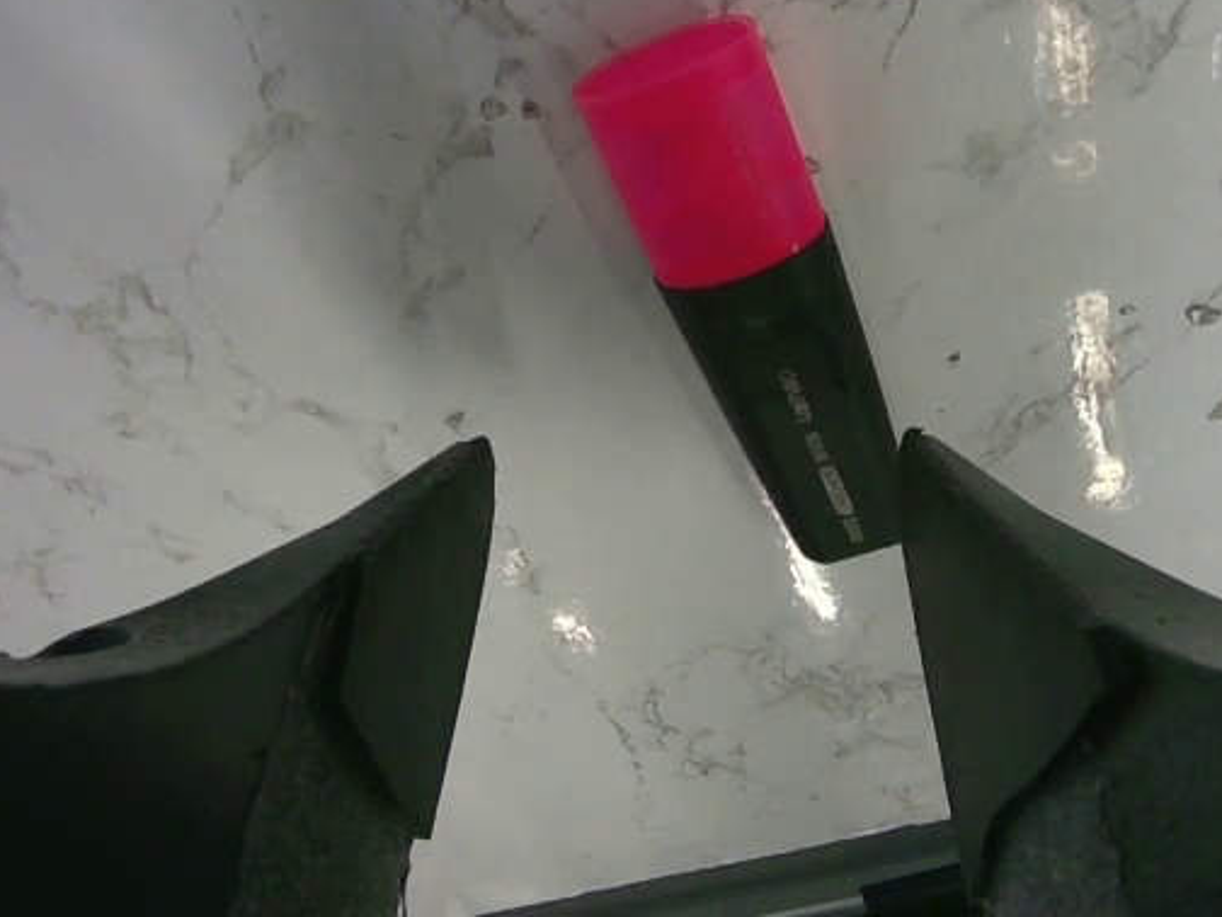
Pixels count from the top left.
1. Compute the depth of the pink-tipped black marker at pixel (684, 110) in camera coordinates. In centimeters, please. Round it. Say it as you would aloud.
Twelve centimetres
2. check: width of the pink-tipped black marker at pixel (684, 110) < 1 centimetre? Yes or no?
No
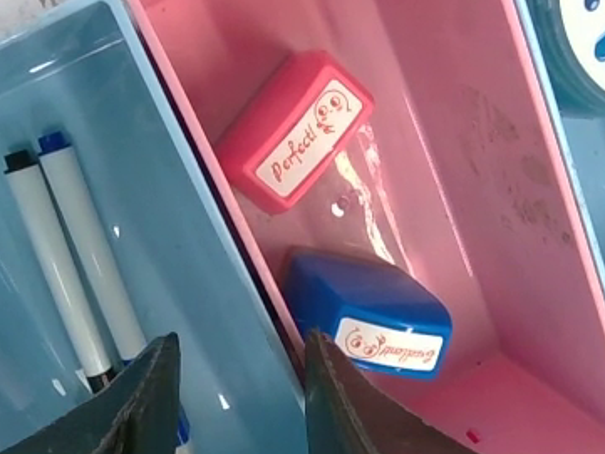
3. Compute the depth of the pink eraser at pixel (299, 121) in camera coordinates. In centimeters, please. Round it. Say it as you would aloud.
Fifteen centimetres
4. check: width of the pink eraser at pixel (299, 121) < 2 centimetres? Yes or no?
No
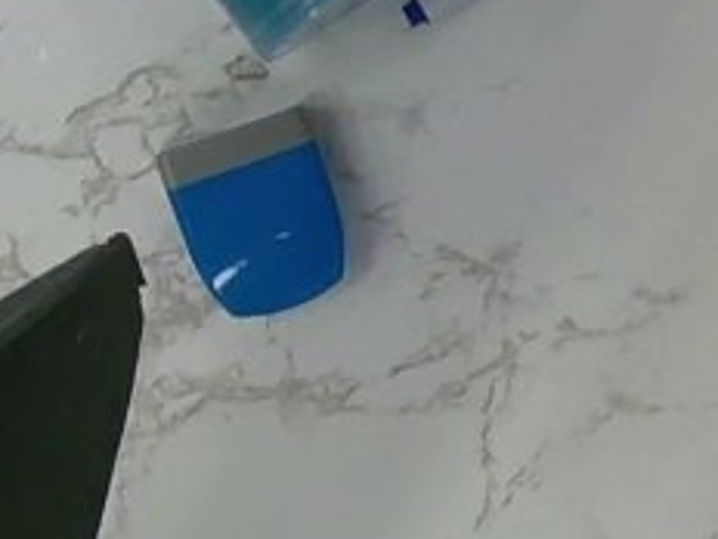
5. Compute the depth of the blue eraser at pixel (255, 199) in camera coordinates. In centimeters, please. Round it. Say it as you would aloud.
Thirty-three centimetres
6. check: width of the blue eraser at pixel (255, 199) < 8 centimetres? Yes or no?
Yes
